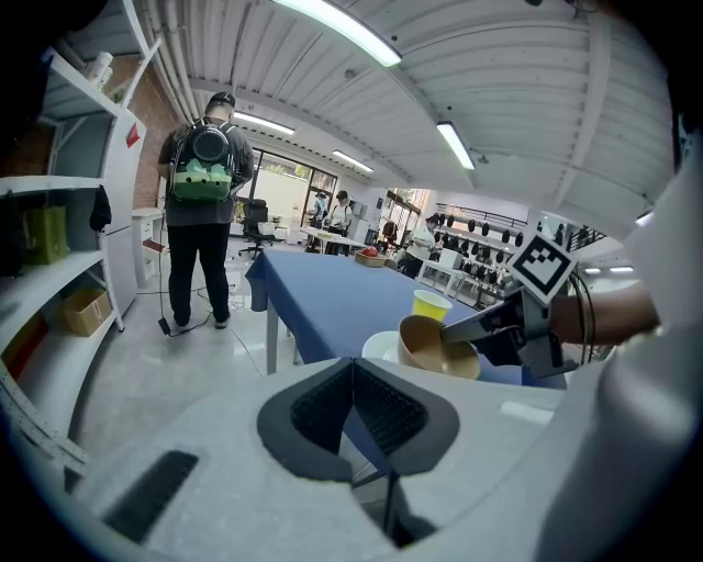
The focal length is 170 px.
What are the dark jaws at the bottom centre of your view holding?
Nothing, they look empty.

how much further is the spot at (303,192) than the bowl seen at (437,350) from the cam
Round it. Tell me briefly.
15 feet farther.

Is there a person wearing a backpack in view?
Yes, someone on the left is wearing a backpack.

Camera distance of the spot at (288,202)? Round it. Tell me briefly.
About 15 feet.

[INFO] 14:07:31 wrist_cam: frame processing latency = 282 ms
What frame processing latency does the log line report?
282 ms

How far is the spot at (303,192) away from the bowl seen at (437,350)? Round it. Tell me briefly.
19 feet or so.

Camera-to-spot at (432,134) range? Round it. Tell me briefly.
That's 7 feet.

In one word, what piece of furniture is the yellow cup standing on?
Table

